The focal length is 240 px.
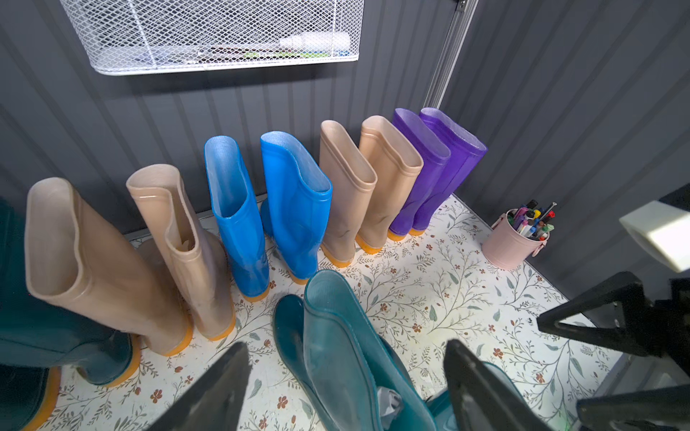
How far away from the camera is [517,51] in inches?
22.40

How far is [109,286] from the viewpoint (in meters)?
0.257

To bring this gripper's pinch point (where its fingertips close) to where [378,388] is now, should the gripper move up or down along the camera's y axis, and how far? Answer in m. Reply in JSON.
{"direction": "down", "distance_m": 0.097}

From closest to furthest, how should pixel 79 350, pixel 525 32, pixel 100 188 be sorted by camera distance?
pixel 79 350
pixel 100 188
pixel 525 32

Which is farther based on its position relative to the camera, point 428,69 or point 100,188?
point 428,69

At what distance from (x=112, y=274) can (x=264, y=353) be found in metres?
0.263

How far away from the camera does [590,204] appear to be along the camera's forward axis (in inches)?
21.07

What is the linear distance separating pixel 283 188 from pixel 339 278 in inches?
8.71

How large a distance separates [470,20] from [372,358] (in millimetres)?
790

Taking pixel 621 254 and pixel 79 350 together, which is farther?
pixel 621 254

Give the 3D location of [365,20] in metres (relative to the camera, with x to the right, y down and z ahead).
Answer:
(0.046, -0.406, 0.538)

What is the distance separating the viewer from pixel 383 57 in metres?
0.622

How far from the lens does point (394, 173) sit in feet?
1.379

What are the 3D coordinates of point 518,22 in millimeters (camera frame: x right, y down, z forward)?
(397, -414, 552)

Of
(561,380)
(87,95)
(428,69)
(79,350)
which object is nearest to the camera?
(79,350)

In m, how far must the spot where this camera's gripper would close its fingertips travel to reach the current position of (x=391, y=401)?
0.159

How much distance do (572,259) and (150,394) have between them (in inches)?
35.85

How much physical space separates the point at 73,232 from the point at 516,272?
0.818 meters

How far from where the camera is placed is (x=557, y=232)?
1.989ft

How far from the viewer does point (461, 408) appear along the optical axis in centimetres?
8.2

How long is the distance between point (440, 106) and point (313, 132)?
0.438 meters

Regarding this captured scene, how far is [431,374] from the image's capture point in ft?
1.449

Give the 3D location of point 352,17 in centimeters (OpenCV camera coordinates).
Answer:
(1.3, -32.0, 41.8)

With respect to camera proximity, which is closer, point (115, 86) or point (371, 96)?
point (115, 86)

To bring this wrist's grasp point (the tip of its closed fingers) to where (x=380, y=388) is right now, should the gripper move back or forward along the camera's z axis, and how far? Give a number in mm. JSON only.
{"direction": "forward", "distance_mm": 123}

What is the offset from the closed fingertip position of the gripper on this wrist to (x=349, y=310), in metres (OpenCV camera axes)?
(0.005, 0.035, 0.137)

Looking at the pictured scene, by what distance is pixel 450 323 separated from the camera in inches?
19.99
